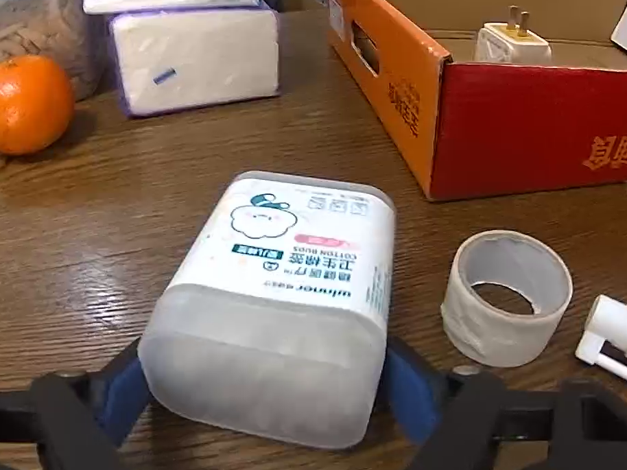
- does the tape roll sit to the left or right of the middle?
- right
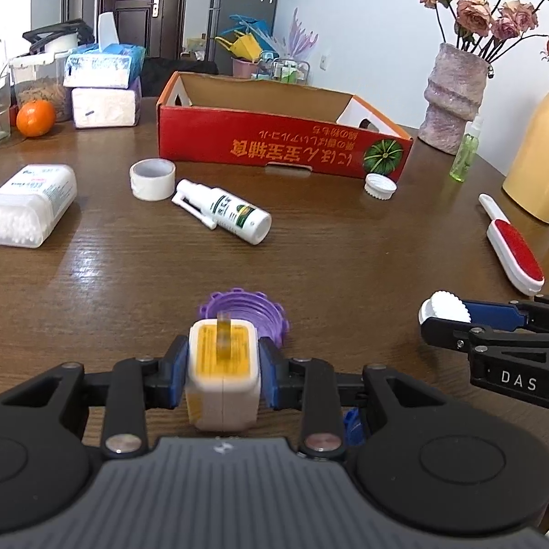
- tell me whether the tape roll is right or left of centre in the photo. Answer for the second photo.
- left
